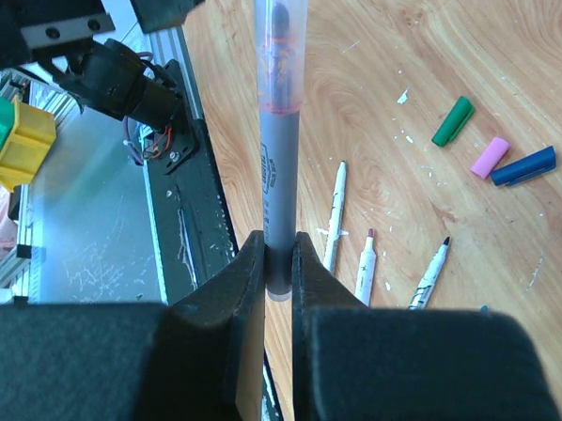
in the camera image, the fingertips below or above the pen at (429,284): Above
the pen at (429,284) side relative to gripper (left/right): Right
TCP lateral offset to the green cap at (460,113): Right by 0.134 m
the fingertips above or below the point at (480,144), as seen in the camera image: Below
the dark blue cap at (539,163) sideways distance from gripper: Right by 0.169 m
